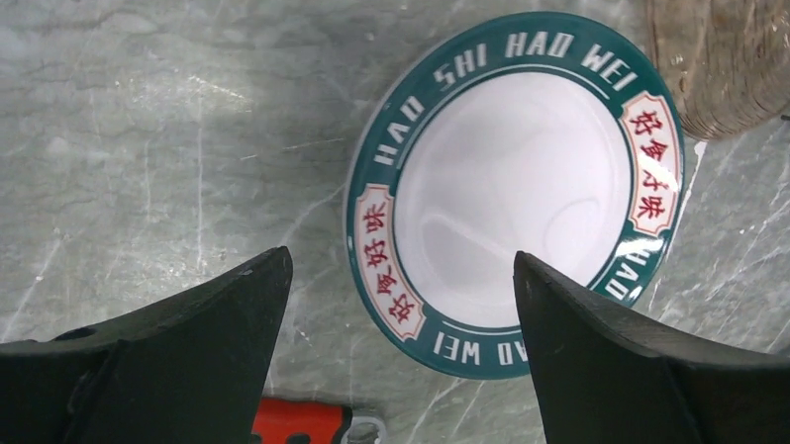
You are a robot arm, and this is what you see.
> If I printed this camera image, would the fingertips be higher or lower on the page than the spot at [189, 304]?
higher
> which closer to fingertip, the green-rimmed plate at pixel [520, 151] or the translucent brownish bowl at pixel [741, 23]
green-rimmed plate
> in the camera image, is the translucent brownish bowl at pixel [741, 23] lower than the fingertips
no
